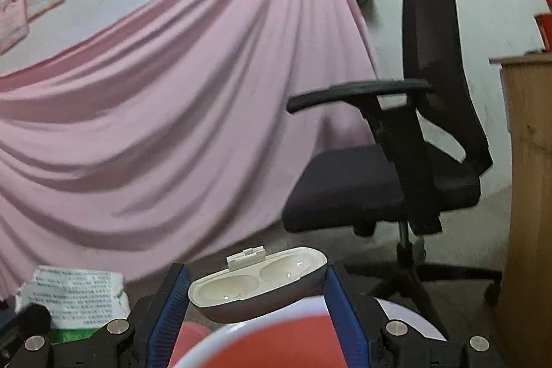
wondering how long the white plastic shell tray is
5.4 centimetres.
